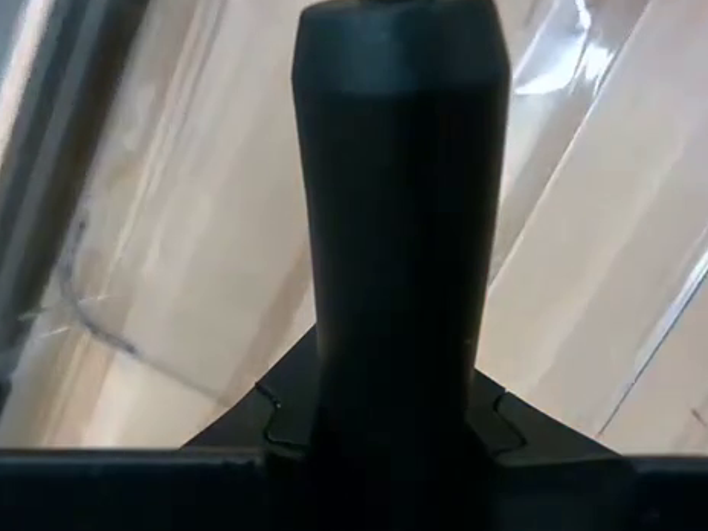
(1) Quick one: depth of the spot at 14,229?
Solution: 0.175m.
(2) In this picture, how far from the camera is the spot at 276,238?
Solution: 0.180m.
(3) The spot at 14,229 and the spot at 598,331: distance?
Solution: 0.213m.
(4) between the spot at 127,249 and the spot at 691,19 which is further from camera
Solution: The spot at 127,249.
